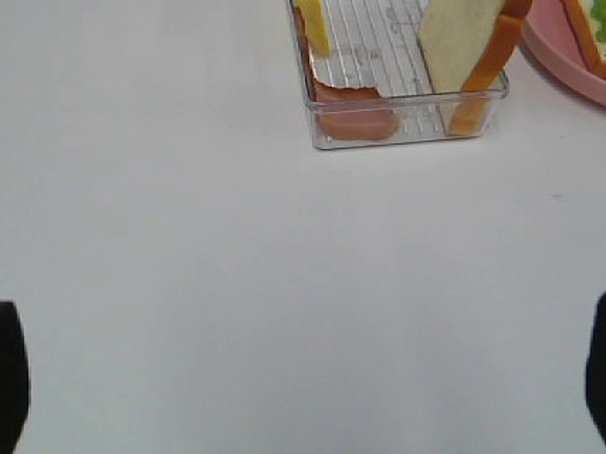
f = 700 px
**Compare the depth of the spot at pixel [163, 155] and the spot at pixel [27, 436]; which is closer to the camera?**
spot at pixel [27, 436]

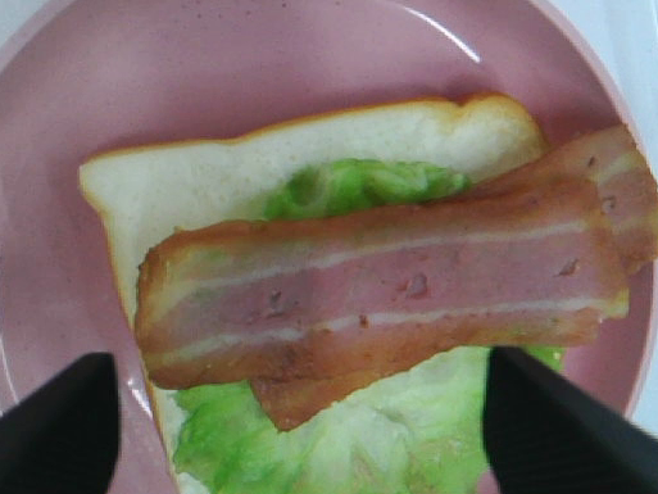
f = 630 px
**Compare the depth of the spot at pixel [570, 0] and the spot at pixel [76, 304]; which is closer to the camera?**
spot at pixel [76, 304]

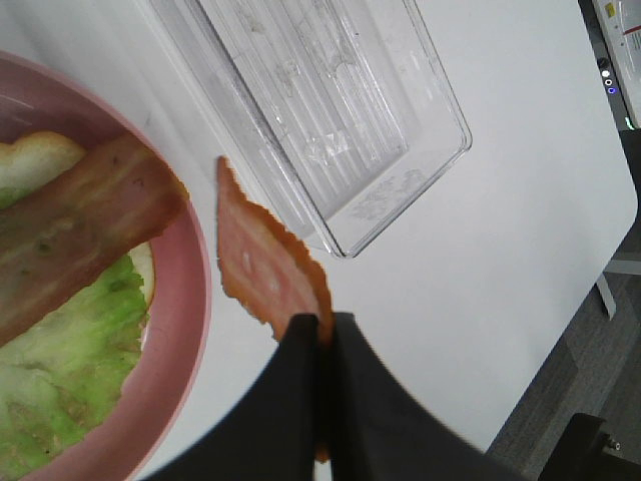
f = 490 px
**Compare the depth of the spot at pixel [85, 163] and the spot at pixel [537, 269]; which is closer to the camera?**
spot at pixel [85, 163]

